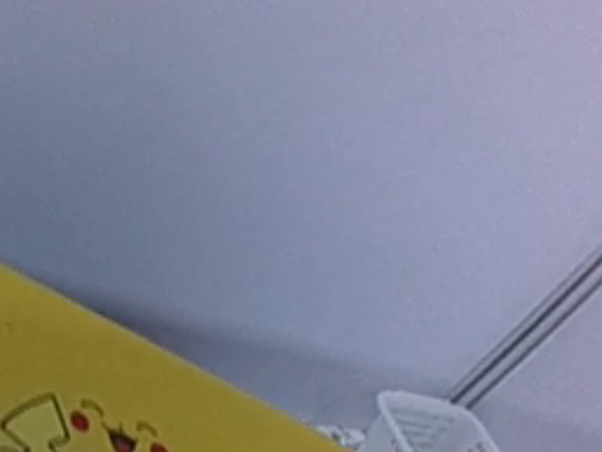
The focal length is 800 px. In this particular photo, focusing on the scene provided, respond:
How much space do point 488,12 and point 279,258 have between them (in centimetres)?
28.0

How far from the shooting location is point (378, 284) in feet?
2.66

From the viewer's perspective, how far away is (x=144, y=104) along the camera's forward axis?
21.06 inches

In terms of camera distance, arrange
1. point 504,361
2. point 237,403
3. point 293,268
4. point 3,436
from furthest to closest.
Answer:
point 504,361
point 293,268
point 237,403
point 3,436

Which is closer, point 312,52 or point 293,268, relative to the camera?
point 312,52

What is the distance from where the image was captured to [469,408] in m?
1.07

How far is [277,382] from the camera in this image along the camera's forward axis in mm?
854

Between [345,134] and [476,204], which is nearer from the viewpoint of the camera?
[345,134]

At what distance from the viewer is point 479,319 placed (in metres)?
0.97

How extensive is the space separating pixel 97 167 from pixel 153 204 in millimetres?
63

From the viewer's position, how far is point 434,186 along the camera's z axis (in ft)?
2.44

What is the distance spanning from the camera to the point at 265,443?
404 millimetres

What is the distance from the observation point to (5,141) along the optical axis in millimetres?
499

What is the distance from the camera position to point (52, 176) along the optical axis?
53.7 cm

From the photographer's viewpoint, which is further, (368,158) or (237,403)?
(368,158)

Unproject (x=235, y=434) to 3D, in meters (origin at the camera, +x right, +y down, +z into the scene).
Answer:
(-0.032, 0.105, 0.392)

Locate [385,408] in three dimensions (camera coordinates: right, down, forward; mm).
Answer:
(95, 197, 860)

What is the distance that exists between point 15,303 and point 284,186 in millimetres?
334

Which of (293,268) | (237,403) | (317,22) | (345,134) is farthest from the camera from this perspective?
(293,268)

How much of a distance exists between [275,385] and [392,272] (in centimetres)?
18.0

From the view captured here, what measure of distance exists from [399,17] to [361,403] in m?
0.54

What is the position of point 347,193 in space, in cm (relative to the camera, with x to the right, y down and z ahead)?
(4.1, -2.9, 69.6)

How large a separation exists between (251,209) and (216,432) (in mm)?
293
